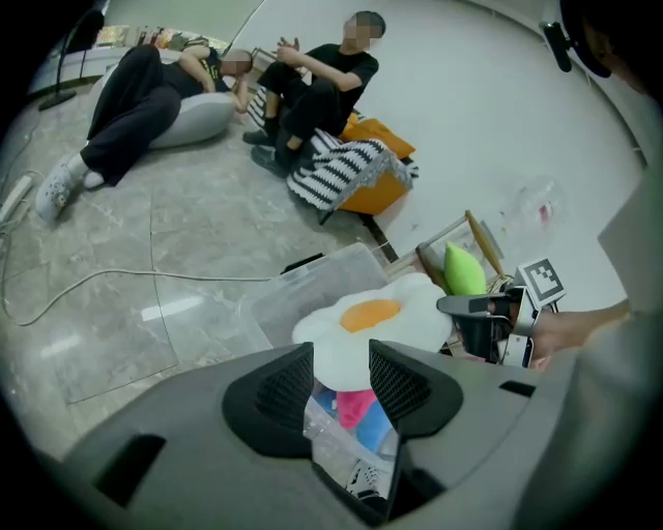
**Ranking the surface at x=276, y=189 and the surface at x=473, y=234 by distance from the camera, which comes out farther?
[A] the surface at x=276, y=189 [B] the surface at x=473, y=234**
A

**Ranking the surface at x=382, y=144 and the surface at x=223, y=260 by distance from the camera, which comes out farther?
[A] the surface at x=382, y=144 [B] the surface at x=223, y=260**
A

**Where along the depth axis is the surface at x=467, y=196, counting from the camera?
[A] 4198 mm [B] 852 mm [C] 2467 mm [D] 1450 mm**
B

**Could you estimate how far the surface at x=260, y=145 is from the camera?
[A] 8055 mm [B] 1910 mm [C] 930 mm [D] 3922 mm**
C

